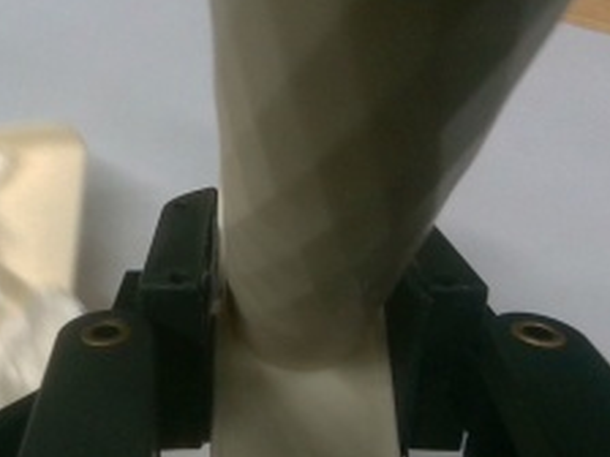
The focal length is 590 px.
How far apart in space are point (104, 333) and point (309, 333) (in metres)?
0.03

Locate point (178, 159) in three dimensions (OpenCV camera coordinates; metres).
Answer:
(-0.064, -0.035, 0.293)

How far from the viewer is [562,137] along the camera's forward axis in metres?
0.30

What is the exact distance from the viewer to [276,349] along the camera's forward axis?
80 millimetres

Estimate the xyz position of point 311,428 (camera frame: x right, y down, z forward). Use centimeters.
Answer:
(0.1, 2.6, 7.8)

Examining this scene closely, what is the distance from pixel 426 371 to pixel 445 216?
20.0 cm

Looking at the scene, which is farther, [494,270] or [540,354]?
[494,270]

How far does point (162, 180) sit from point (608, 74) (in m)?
0.24

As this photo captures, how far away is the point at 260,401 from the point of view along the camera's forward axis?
0.263ft

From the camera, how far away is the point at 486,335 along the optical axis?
0.250 feet

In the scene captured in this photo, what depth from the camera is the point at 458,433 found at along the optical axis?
0.280ft

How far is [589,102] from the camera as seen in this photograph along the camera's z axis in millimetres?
313

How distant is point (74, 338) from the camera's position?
0.07m

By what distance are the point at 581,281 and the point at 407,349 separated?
200 millimetres

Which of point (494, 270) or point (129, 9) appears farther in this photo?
point (129, 9)

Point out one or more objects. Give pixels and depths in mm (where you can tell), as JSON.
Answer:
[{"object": "brush", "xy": [360, 88]}, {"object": "dustpan", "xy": [39, 186], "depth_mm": 225}]

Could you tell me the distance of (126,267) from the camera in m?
0.26

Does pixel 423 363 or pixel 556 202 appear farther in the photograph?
pixel 556 202
